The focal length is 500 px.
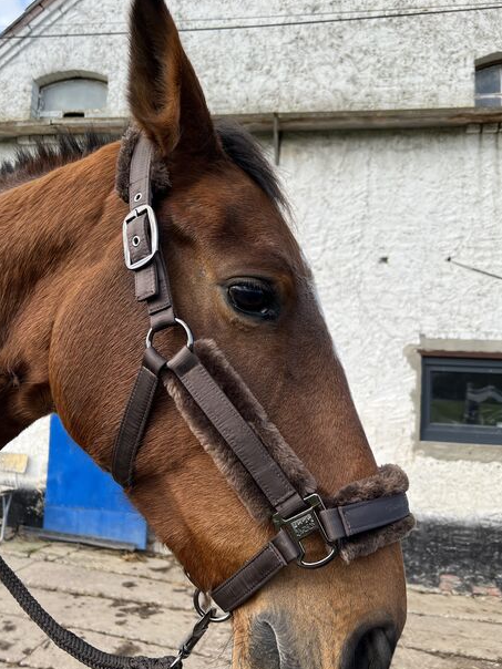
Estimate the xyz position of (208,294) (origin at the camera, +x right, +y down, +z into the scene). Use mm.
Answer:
(-106, -102, 1257)

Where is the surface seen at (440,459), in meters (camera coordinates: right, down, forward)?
(1.83, 1.21, 4.84)

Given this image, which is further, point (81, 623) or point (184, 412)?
point (81, 623)

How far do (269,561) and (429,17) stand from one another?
5.92m

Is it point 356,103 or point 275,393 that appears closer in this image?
point 275,393

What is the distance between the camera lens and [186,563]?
127 centimetres

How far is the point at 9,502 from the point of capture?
18.3 feet

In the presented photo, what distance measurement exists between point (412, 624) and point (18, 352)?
4089 millimetres

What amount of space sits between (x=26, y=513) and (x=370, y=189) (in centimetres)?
525

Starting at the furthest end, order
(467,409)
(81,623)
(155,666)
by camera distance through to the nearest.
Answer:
(467,409) → (81,623) → (155,666)

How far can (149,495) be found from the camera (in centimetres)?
128

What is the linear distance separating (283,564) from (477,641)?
3759mm

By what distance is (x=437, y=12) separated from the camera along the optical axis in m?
5.25

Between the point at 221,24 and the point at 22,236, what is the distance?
5.30m

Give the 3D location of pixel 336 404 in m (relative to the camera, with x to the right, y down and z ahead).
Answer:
(0.21, 0.17, 1.24)

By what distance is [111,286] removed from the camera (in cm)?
130

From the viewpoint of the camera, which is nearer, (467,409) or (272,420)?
(272,420)

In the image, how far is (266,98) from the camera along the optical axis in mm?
5542

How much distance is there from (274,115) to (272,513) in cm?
476

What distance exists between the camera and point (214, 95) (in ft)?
18.4

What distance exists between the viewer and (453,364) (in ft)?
16.1

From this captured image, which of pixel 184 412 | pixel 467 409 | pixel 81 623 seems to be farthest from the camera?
pixel 467 409

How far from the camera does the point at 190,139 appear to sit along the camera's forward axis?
1348 millimetres
